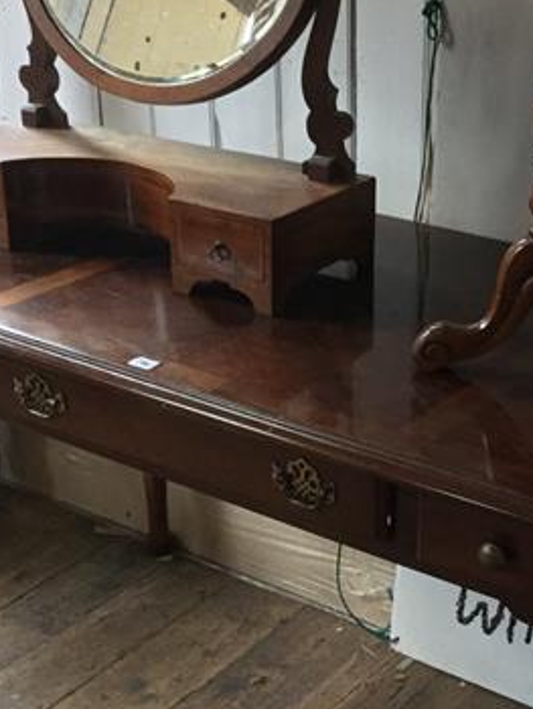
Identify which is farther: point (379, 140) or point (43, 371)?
point (379, 140)

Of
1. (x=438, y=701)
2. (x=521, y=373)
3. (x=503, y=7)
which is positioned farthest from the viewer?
(x=438, y=701)

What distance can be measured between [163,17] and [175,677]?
1.04 m

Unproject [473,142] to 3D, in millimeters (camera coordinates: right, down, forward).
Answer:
(282, -288, 1793)

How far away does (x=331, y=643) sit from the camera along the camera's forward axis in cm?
218

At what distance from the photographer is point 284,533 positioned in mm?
2273

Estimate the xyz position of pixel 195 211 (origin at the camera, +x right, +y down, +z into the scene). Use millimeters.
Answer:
(-82, -165, 1547)

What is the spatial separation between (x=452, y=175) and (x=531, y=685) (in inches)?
31.5

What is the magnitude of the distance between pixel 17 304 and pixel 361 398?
0.48m

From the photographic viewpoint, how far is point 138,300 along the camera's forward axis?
160 cm

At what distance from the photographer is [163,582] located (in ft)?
7.78

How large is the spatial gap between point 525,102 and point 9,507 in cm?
142

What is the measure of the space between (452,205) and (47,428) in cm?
66

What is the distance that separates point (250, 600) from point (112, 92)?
968 millimetres

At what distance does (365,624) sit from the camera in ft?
7.26

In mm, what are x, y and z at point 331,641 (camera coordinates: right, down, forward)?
(110, 489, 2191)

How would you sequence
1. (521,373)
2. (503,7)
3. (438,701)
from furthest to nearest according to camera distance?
(438,701), (503,7), (521,373)

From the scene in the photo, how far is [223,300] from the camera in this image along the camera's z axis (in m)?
1.59

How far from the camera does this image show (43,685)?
2.11 metres

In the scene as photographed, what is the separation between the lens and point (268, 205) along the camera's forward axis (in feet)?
5.01

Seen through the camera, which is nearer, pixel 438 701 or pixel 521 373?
pixel 521 373

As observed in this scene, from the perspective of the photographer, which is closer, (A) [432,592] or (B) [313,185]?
(B) [313,185]

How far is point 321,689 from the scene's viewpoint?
208cm
